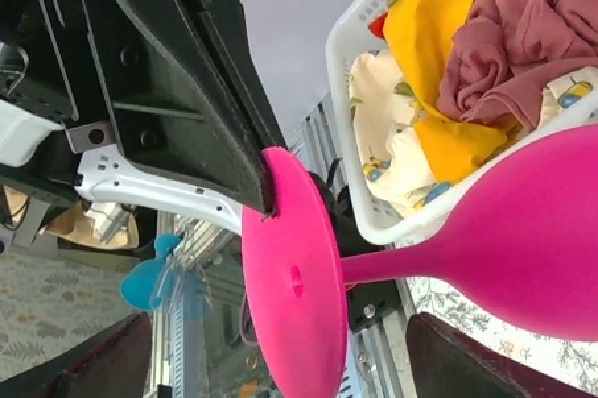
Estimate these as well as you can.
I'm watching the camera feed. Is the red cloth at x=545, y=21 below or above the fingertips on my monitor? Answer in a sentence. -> The red cloth at x=545, y=21 appears above the fingertips in the image.
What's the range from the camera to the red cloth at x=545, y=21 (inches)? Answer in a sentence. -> In this image, the depth of the red cloth at x=545, y=21 is roughly 14.6 inches.
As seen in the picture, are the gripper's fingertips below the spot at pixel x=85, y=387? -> No.
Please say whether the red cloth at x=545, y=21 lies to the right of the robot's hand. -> Yes.
